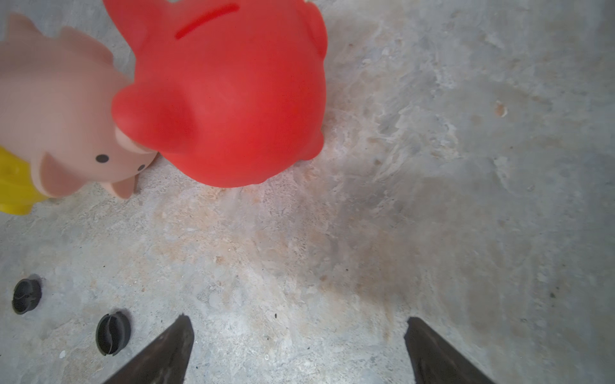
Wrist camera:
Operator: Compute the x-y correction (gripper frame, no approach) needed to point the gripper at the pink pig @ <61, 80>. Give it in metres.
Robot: 0.155m to the left, then 0.092m up.
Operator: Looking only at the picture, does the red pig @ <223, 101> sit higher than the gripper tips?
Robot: Yes.
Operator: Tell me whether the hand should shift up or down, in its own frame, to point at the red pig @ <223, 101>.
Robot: Up.
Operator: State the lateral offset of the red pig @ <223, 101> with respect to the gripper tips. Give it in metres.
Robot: 0.036m to the left.
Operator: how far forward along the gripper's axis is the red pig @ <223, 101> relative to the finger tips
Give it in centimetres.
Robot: 4.7cm.
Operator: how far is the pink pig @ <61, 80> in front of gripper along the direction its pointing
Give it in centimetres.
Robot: 9.5cm.
